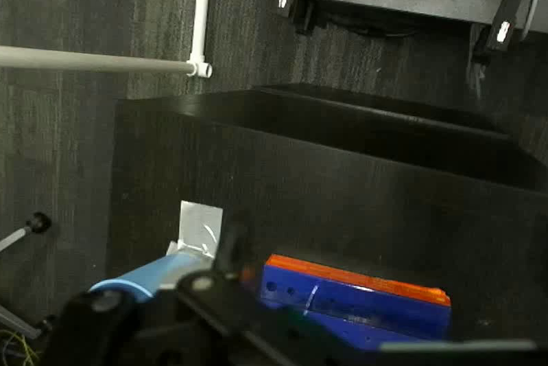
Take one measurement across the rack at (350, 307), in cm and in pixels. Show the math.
True span ≈ 19.1 cm
Edges: (260, 289), (448, 328)
Span in the image = √((448 − 260)² + (328 − 289)²) = 192 px
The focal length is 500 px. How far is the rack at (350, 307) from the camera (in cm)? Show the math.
Distance = focal length × true span ÷ span in the image = 500 × 19.1 ÷ 192 = 49.7 cm
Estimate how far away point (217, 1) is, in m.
1.42
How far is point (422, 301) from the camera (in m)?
0.49
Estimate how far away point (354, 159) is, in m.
0.50
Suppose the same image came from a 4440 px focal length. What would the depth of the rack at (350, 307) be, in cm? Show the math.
Distance = focal length × true span ÷ span in the image = 4440 × 19.1 ÷ 192 = 441.7 cm
